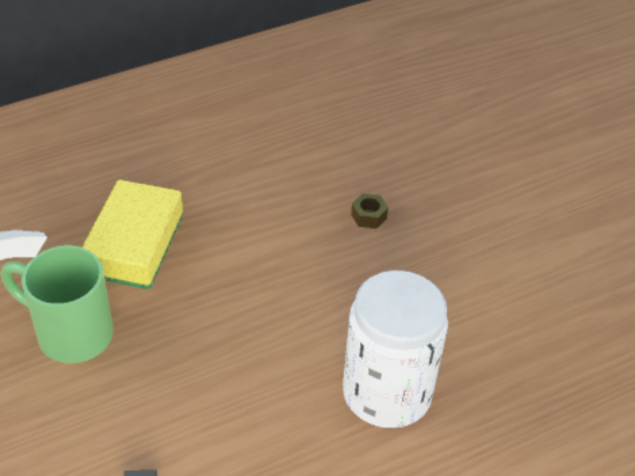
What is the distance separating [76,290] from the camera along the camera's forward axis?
0.878m

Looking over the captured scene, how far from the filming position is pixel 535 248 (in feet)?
3.181

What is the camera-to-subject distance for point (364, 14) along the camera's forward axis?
1.241 meters

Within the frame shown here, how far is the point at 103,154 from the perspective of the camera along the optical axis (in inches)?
40.94

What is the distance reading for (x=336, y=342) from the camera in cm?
87.9

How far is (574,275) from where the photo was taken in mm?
947

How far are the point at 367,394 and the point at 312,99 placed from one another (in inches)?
17.36

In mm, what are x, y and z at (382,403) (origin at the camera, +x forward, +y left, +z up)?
(789, -53, -135)

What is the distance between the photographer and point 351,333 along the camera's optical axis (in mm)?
766

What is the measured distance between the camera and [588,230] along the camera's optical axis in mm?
989

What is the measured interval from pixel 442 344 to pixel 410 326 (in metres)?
0.038

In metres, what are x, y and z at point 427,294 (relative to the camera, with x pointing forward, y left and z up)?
(0.761, -0.086, -0.044)

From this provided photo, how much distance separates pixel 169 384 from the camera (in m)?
0.839

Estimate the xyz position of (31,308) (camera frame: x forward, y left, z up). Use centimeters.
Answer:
(81.0, 24.5, -6.1)
